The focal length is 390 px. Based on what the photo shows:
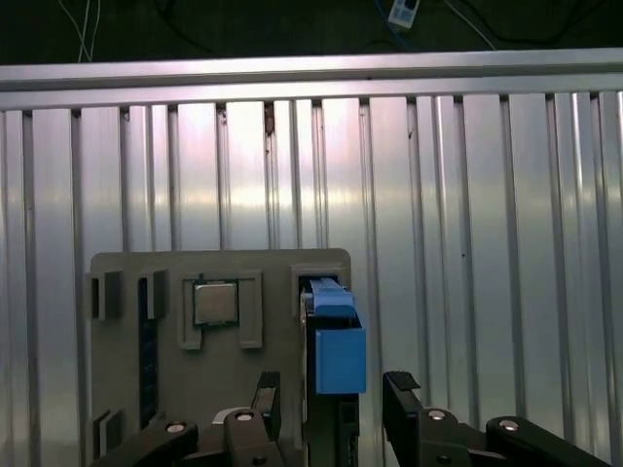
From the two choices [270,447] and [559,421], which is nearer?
[270,447]

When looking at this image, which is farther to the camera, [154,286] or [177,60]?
[177,60]

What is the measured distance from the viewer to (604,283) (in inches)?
12.73

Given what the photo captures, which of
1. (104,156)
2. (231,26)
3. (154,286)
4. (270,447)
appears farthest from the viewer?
(231,26)

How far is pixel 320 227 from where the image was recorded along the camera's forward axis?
1.050 feet

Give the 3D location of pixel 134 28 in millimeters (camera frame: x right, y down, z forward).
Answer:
(-527, -633, 1155)

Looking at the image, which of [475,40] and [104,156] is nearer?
[104,156]

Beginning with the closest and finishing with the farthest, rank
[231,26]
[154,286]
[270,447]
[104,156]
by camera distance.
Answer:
[270,447], [154,286], [104,156], [231,26]

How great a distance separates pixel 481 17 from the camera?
3.861ft

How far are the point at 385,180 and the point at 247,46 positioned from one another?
101.9 centimetres

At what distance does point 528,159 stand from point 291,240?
0.695ft

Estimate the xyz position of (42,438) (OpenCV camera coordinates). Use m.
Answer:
(-0.215, 0.162, 0.308)

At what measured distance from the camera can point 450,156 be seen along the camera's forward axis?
0.324 metres

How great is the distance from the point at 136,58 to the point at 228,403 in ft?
3.852

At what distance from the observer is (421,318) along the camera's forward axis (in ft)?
1.049

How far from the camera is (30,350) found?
311mm

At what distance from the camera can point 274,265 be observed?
0.309m

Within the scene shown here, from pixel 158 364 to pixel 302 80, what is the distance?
26.0 cm

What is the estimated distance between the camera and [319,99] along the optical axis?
32.3cm

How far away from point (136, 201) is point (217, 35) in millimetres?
1030

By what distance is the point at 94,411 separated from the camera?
0.992 feet

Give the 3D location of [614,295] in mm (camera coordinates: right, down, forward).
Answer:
(258, 48, 323)

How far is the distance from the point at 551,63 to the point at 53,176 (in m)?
0.429
